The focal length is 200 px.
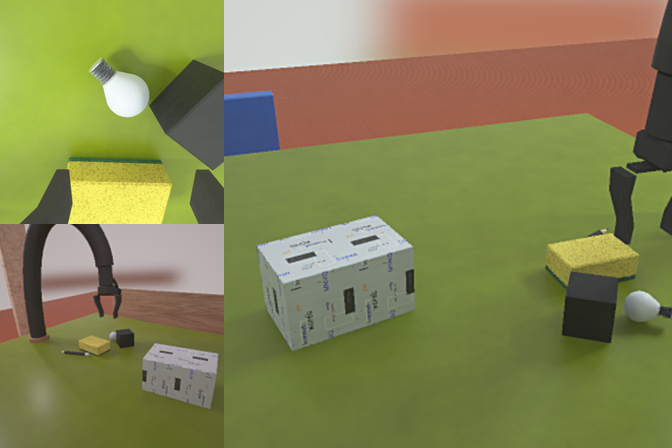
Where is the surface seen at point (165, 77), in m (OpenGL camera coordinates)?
(0.051, 0.032, -0.195)

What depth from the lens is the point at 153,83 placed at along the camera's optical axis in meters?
0.197

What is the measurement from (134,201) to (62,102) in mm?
124

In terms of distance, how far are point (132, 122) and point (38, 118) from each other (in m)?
0.096

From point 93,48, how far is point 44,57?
0.044 m

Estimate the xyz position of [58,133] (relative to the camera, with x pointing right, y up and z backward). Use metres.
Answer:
(-0.056, -0.022, -0.213)

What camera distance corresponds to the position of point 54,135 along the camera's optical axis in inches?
8.41

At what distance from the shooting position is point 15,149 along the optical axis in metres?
0.218

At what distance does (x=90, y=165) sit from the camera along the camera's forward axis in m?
0.215

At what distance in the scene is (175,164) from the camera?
0.240 metres

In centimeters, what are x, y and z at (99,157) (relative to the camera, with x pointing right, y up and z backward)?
(-1.4, -5.1, -22.9)

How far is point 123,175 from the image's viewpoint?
0.672 feet

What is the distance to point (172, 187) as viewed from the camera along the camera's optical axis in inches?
10.03

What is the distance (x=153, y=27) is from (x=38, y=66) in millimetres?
106

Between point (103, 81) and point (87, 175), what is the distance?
0.095m

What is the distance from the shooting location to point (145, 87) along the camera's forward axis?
0.552 feet

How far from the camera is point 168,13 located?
0.564 feet

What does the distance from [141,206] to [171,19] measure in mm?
180
